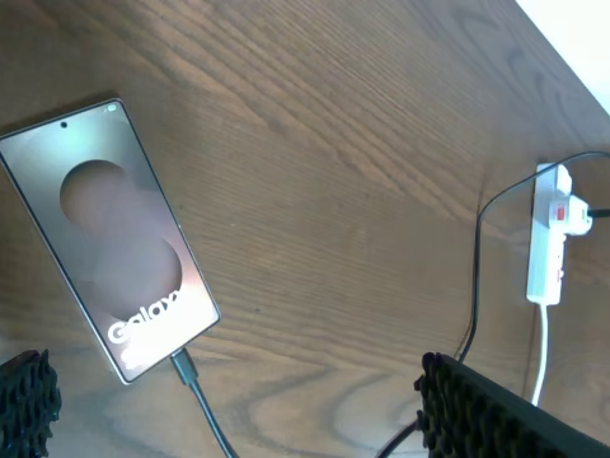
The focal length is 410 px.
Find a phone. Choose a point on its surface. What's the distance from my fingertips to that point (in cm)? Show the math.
Where the fingertips would meet: at (242, 376), depth ~ 9.5 cm
Phone: at (74, 160), depth ~ 24.1 cm
Forward = object depth - fingertip depth = 24.1 - 9.5 = 14.6 cm
Right of the fingertips ~ -10.0 cm
Down from the fingertips ~ -7.4 cm
Distance = sqrt(forward**2 + right**2 + down**2) = sqrt(14.6**2 + (-10.0)**2 + (-7.4)**2) = 19.2 cm
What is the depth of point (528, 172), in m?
0.60
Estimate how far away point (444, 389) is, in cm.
8.5
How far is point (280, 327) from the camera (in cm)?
33.5
